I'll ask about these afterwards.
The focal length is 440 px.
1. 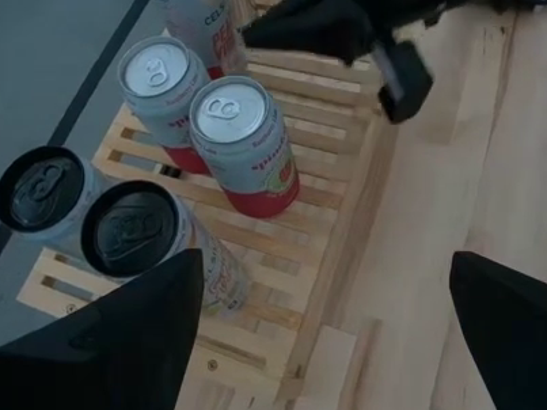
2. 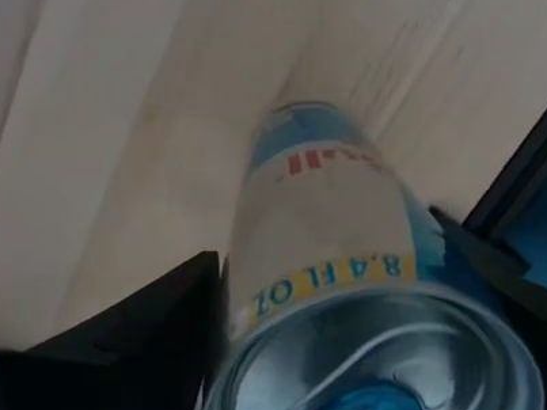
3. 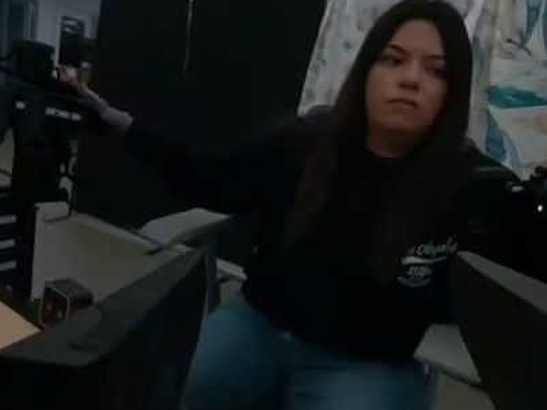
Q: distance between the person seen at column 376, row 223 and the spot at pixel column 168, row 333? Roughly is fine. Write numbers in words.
Sixty-one centimetres
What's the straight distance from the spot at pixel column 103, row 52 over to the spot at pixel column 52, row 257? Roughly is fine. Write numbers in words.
One hundred thirty-seven centimetres
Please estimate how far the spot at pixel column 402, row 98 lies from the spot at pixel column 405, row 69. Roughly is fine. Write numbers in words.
Four centimetres
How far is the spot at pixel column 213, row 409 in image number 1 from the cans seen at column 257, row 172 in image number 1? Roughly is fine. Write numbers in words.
Thirty-two centimetres
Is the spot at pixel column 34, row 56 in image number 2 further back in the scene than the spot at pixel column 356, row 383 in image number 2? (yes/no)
Yes
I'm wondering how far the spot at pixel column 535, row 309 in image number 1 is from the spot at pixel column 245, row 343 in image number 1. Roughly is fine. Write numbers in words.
Twenty-nine centimetres
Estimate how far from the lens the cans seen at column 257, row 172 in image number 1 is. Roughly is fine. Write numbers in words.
Thirty-one centimetres
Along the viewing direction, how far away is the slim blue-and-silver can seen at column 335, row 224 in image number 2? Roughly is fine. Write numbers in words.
Eight centimetres
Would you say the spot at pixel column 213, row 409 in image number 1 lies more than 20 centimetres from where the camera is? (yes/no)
Yes
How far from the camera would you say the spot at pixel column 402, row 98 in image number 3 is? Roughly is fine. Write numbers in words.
Sixty-two centimetres
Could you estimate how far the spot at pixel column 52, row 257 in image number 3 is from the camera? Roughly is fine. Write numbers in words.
Two hundred seventy centimetres
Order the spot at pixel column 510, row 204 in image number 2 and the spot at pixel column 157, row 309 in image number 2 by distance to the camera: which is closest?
The spot at pixel column 157, row 309 in image number 2
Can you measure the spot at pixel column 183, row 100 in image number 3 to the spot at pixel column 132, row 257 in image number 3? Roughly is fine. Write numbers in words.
One hundred five centimetres
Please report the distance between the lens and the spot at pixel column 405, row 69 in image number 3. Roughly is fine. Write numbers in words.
Sixty-one centimetres
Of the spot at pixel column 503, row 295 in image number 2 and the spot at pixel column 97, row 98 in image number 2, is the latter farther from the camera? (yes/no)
Yes
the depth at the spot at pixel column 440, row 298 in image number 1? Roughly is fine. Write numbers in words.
Forty-nine centimetres
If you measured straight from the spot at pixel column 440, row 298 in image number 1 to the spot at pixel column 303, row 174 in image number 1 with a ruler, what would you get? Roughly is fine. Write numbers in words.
Twenty-three centimetres
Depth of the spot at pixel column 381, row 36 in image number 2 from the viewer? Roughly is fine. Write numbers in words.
Seventeen centimetres
